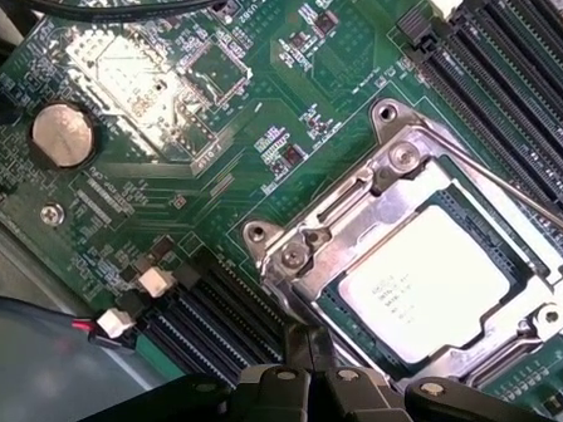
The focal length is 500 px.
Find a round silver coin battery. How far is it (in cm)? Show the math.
Location: (64, 133)
Edges: (40, 111), (87, 158)
Size in pixels = √((87 - 40)² + (158 - 111)²) = 66 px
Physical size ≈ 2.1 cm
Depth = focal length · physical size / size in pixels = 500 · 2.1 / 66 = 15.9 cm
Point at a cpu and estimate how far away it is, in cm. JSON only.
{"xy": [430, 283], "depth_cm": 15.4}
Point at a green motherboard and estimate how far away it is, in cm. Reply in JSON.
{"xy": [280, 67], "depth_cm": 15.2}
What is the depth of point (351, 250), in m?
0.15
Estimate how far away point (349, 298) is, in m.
0.16
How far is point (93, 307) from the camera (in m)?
0.17
